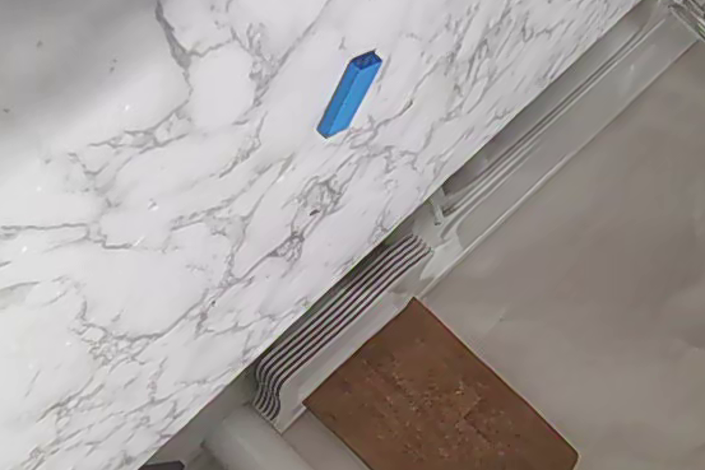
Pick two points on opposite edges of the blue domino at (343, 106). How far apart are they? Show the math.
Actual span ≈ 4.7 cm
Endpoints: (328, 137), (370, 53)
Span in pixels = √((370 − 328)² + (137 − 53)²) = 94 px
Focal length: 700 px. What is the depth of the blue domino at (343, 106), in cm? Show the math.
Depth = focal length × actual span ÷ span in pixels = 700 × 4.7 ÷ 94 = 35.0 cm
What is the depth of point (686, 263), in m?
0.806
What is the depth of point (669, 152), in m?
0.836
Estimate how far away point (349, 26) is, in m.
0.280
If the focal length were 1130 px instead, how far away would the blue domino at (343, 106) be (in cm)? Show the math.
Depth = focal length × actual span ÷ span in pixels = 1130 × 4.7 ÷ 94 = 56.5 cm
